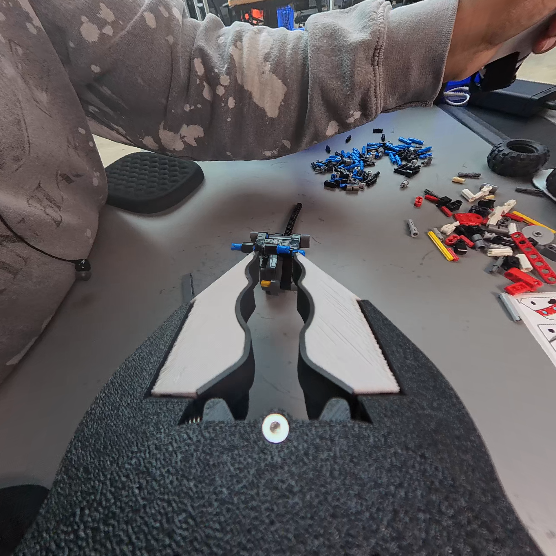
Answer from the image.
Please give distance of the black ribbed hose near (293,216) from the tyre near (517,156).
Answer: Roughly 27.1cm.
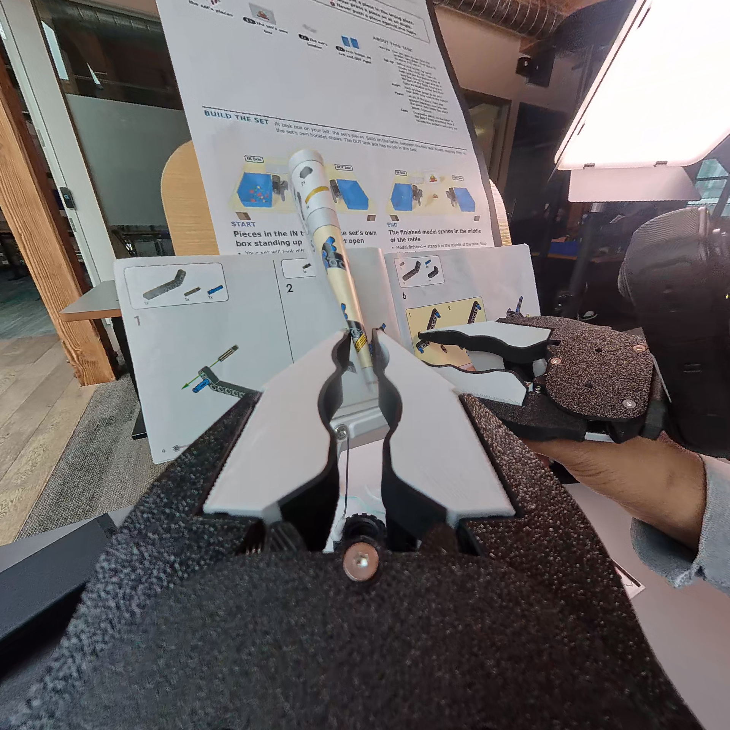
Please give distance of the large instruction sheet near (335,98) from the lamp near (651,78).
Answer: Roughly 40.2cm.
